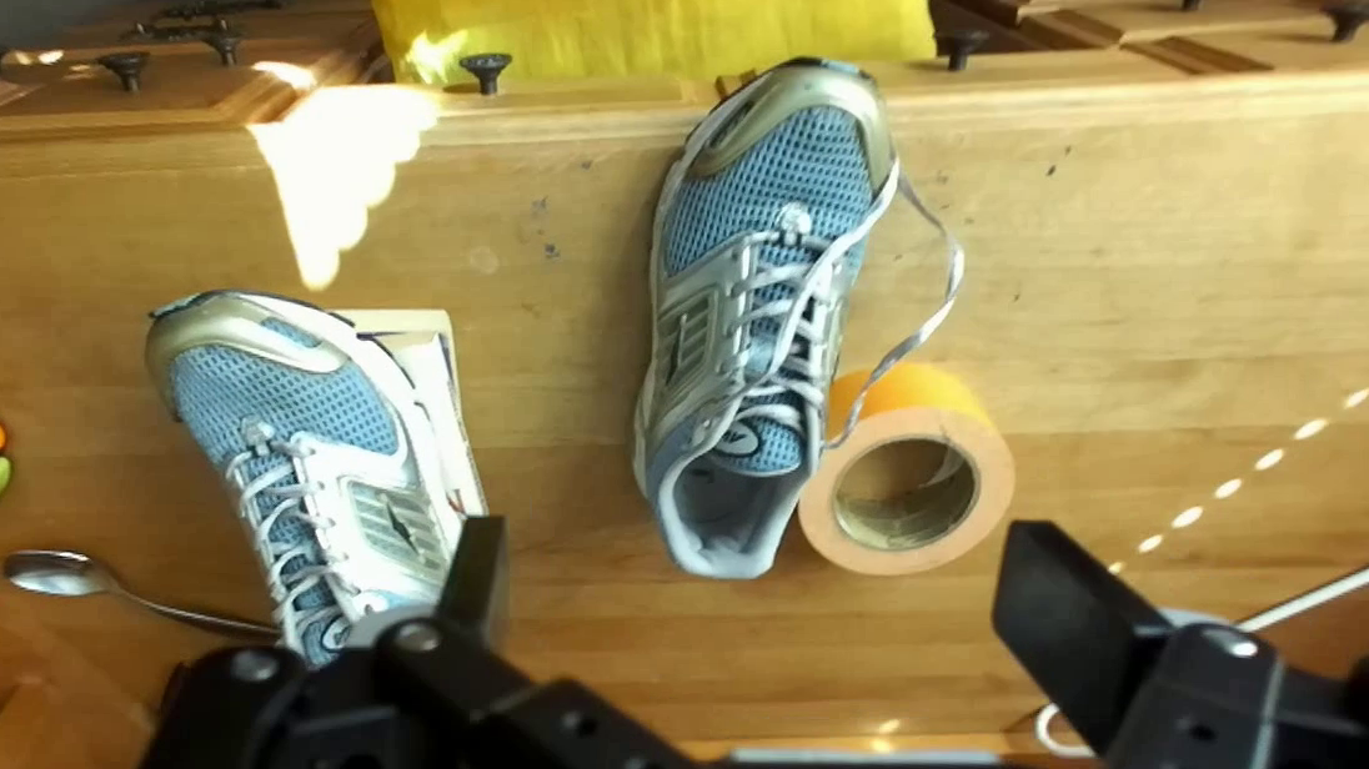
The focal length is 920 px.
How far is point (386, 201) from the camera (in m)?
0.474
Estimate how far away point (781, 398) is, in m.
0.424
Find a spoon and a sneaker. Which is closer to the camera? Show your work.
Spoon: at (55, 572), depth ≈ 60.3 cm
Sneaker: at (289, 391), depth ≈ 42.5 cm
Compare the depths: 42.5 < 60.3
Answer: sneaker
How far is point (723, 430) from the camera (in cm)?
42.2
